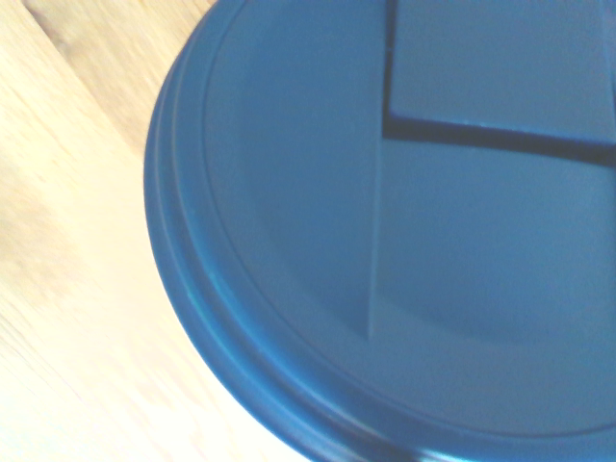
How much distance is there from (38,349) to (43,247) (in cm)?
6.7

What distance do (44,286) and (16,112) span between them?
10.1 centimetres

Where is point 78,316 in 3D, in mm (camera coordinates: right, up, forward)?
(-139, -55, 354)

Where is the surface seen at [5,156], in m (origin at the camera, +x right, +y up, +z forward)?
(-0.162, 0.037, 0.313)

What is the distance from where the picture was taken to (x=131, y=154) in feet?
1.077

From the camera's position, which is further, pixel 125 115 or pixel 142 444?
pixel 142 444

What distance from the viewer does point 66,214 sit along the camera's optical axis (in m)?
0.330

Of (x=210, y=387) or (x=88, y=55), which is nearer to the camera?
(x=88, y=55)

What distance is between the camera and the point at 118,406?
0.384m

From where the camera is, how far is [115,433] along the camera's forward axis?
39.0 cm

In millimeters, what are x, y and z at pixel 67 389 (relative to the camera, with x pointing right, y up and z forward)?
(-152, -103, 371)

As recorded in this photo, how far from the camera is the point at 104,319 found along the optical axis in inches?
14.13

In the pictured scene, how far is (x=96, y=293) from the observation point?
35.1 centimetres

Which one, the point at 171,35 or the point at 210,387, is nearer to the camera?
the point at 171,35

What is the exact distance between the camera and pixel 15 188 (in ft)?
1.049

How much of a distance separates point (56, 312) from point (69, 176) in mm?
85

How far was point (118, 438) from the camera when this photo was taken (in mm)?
392

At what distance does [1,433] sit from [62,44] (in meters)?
0.245

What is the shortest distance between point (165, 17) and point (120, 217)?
113mm

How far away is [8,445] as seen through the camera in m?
0.375

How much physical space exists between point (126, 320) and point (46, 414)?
82 millimetres
